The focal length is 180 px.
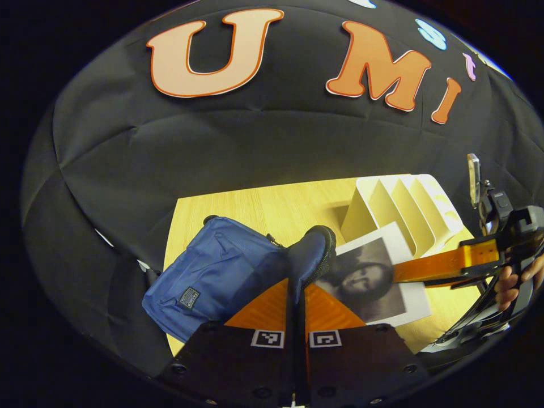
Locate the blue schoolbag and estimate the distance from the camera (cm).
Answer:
(205, 275), 30.5 cm

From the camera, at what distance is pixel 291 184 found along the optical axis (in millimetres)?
661

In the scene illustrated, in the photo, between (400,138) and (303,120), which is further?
(400,138)

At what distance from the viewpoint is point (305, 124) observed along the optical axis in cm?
45.4

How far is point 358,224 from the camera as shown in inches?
16.26

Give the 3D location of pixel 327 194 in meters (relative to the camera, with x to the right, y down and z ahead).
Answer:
(0.198, -0.038, 0.621)

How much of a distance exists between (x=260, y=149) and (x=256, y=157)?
0.117ft

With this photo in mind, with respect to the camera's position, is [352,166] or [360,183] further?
[352,166]

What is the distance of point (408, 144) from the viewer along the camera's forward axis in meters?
0.531

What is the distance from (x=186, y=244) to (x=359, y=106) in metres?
0.676

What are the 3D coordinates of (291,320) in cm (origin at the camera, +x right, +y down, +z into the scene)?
(0.9, 7.3, 8.1)

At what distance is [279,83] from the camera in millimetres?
339

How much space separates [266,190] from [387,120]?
1.671 ft

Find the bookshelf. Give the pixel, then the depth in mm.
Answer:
(409, 209), 372 mm

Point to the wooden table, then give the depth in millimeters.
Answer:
(268, 207), 587 millimeters

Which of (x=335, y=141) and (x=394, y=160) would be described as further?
(x=394, y=160)

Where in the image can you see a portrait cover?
(375, 277)

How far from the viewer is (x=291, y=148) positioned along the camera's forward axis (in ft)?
1.715

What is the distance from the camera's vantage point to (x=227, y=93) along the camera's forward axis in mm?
351

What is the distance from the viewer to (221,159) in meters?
0.520

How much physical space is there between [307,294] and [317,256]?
3.9cm
